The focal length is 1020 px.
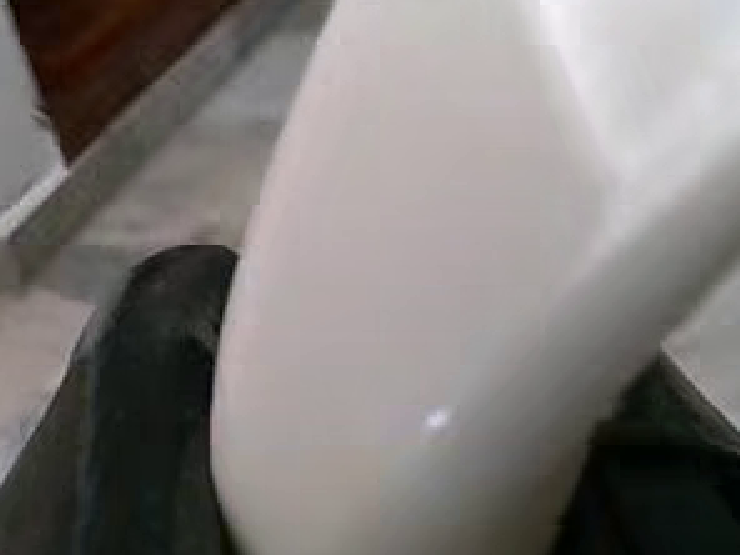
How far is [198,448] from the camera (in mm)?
64

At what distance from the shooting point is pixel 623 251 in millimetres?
67

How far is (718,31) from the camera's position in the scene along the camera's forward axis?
6.5 centimetres

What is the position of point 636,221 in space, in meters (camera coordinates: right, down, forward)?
(0.016, -0.003, 0.067)

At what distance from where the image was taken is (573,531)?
0.068m

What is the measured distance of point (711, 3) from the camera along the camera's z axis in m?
0.065

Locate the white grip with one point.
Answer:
(498, 303)

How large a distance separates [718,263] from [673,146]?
0.040 feet

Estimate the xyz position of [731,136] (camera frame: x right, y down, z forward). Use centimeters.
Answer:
(2.2, -0.8, 6.5)

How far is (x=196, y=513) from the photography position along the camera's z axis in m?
0.060

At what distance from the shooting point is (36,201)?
118.9 cm

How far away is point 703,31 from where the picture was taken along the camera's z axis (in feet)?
0.215
